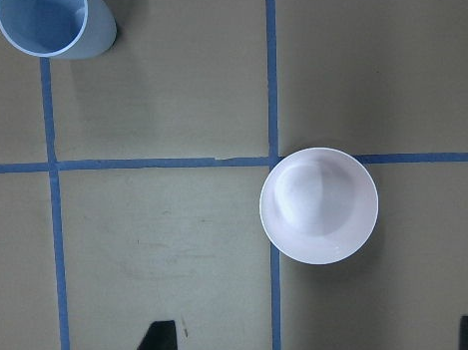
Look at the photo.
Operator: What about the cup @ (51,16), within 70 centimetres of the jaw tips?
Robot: yes
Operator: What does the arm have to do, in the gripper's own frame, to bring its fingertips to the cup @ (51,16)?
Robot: left 24.2 centimetres, up 16.8 centimetres, forward 32.0 centimetres
